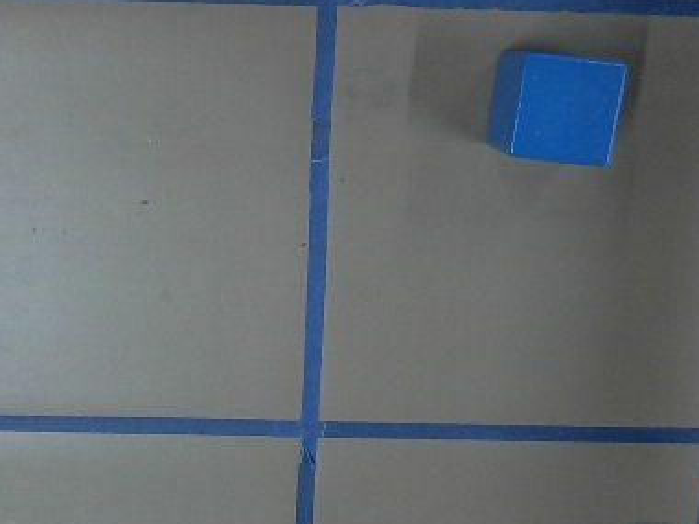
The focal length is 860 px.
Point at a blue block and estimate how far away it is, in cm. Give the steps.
Position in the image: (558, 103)
Edges: (493, 99), (619, 116)
Apparent size = √((619 − 493)² + (116 − 99)²) = 127 px
Real size ≈ 6.2 cm
Distance = focal length × real size / apparent size = 860 × 6.2 / 127 = 42.0 cm
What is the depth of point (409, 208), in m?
0.465
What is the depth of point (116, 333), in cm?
47.8
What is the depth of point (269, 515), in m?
0.506
